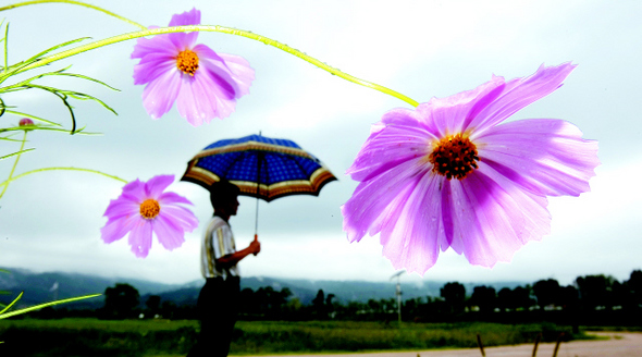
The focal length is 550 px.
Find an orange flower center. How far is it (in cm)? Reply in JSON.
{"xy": [454, 157], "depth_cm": 17.8}
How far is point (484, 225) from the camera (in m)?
0.17
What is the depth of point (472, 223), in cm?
17.6
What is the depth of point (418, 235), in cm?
16.9
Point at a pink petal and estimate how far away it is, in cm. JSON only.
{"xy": [541, 156], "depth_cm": 16.1}
